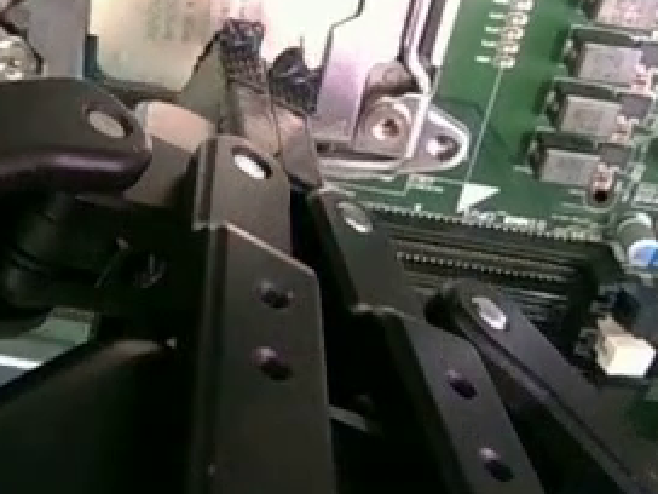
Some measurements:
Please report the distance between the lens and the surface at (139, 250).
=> About 0.110m.
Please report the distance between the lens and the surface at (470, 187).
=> About 0.192m.
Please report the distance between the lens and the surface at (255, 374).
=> About 0.081m.
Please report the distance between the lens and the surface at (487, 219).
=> About 0.196m.
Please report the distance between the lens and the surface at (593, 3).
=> About 0.167m.
